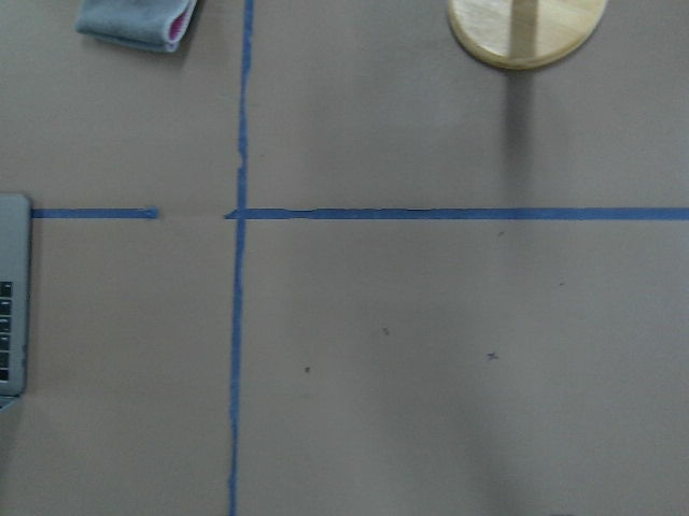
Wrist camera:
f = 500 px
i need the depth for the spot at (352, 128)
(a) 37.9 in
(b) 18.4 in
(b)

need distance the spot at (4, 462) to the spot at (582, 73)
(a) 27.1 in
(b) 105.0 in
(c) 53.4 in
(a)

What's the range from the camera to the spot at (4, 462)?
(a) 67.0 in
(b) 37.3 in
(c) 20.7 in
(c)

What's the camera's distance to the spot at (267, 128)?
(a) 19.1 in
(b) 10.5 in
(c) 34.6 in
(a)

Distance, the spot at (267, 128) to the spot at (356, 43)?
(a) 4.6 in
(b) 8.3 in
(a)

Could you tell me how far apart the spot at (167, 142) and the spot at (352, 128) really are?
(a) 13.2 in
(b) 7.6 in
(b)

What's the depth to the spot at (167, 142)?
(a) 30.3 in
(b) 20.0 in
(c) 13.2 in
(b)

